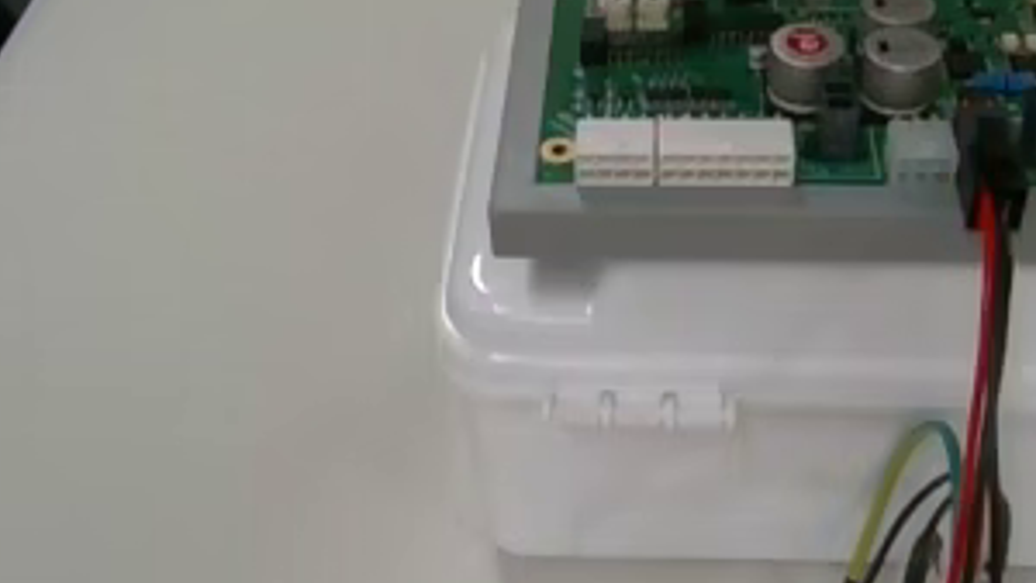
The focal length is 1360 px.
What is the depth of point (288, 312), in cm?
49.6
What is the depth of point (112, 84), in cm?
60.2
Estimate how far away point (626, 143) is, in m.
0.31
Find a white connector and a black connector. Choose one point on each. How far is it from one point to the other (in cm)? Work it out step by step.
White connector: pixel (685, 150), depth ≈ 30.8 cm
Black connector: pixel (989, 156), depth ≈ 30.1 cm
Offset across the image ≈ 6.7 cm
Depth offset = 30.8 - 30.1 = 0.7 cm
Distance = sqrt(offset across the image^2 + depth offset^2) = sqrt(6.7^2 + 0.7^2) = 6.7 cm
